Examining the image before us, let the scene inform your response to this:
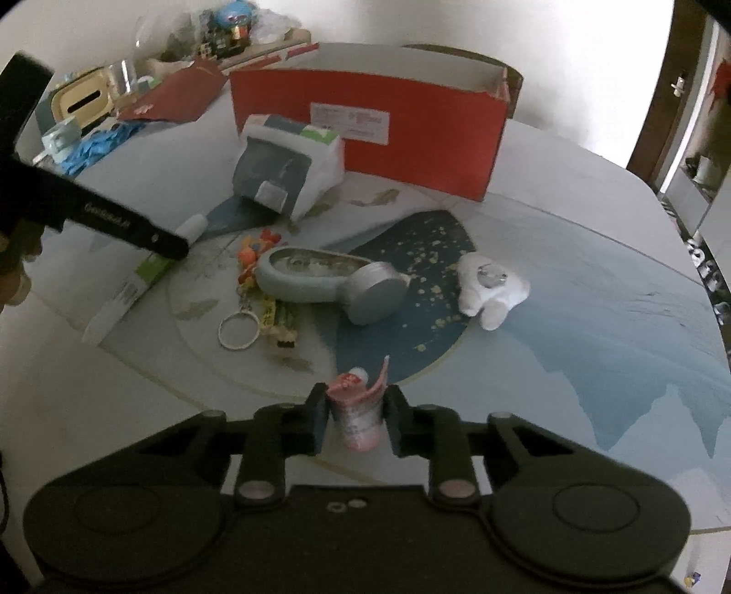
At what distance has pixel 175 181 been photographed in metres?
0.331

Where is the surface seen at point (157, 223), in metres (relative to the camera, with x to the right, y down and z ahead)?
(-0.195, -0.086, 0.282)

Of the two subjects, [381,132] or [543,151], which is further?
[543,151]

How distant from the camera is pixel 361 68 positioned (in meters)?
0.407

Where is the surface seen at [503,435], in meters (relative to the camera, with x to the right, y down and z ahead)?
(0.037, 0.032, 0.077)

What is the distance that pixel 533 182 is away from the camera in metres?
0.341

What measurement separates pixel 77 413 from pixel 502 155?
0.510 meters

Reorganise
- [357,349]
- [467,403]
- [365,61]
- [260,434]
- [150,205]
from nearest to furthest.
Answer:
1. [260,434]
2. [467,403]
3. [357,349]
4. [150,205]
5. [365,61]

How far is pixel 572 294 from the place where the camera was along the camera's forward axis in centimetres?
23.5

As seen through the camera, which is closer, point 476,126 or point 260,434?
point 260,434

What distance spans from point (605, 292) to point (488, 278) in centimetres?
13.5

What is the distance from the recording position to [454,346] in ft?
0.675

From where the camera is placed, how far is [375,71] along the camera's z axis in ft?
1.325

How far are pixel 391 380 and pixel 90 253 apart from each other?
1.014ft

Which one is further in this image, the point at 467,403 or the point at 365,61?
the point at 365,61

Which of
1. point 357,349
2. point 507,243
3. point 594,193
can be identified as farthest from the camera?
point 594,193

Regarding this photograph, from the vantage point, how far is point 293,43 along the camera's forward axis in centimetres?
90.8

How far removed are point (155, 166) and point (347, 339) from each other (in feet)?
1.206

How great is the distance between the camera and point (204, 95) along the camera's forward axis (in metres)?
0.500

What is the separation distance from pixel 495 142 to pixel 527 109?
3.374 ft

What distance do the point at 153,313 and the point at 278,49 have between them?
1084 millimetres

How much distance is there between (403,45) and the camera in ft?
3.032

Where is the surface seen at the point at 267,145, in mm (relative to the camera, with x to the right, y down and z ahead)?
(-77, -142, 259)
